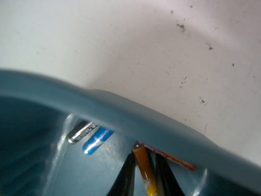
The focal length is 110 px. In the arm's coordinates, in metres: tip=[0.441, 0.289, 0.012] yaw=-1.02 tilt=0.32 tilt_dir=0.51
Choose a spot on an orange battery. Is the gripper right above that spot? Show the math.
Orange battery: at (144, 170)
Where the gripper would land: (143, 160)
Error right in the image ≈ 0.001 m
Error up in the image ≈ -0.001 m
Image right, in the arm's axes = (cos(yaw), sin(yaw)) = (cos(-1.02), sin(-1.02)) = (0.523, -0.852)
Image up, in the arm's axes = (-sin(yaw), cos(yaw)) = (0.852, 0.523)
Move = error right * image right + error up * image up = 0.001 * (0.523, -0.852) + (-0.001) * (0.852, 0.523) = (0.000, -0.001) m
Target = tip + move = (0.441, 0.289) + (0.000, -0.001) = (0.441, 0.288) m
Distance to move = sqrt(0.000^2 + (-0.001)^2) = 0.001 m
Lined up (within 0.02 m)? 0.001 < 0.02, so yes
